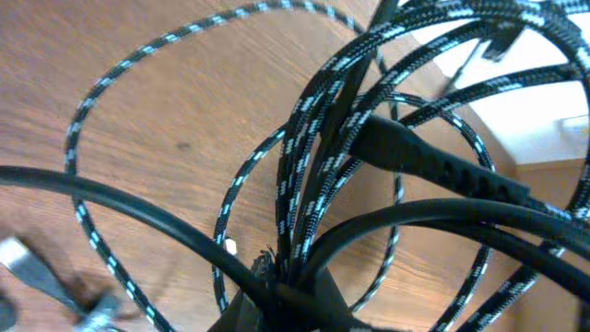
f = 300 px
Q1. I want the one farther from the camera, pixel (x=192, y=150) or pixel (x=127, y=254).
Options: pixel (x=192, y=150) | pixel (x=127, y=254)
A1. pixel (x=192, y=150)

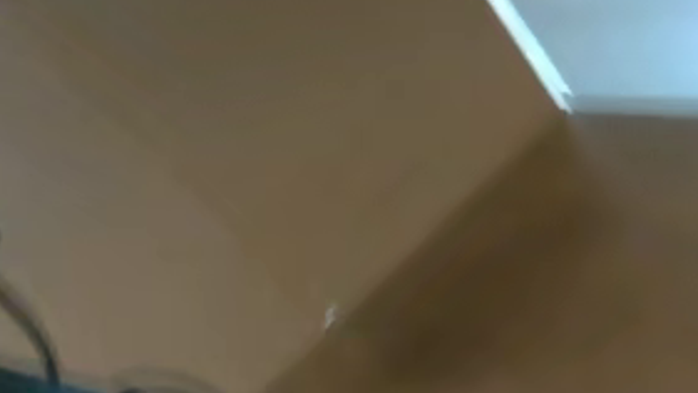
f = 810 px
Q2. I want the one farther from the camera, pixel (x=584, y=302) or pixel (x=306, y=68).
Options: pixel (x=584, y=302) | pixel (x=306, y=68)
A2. pixel (x=306, y=68)

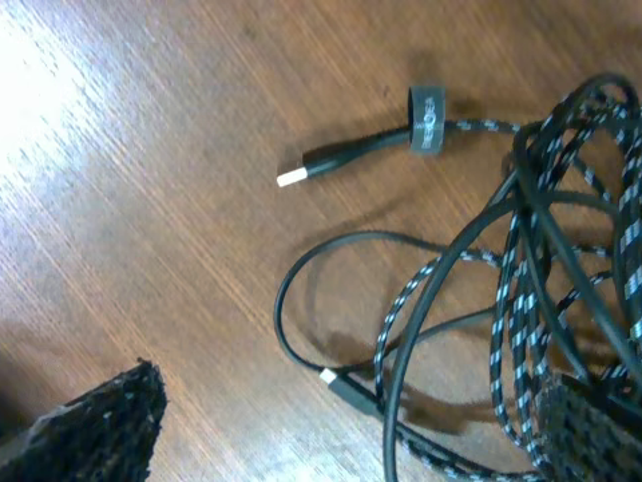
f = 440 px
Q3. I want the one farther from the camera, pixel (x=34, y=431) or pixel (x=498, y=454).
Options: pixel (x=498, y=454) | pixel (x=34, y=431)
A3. pixel (x=498, y=454)

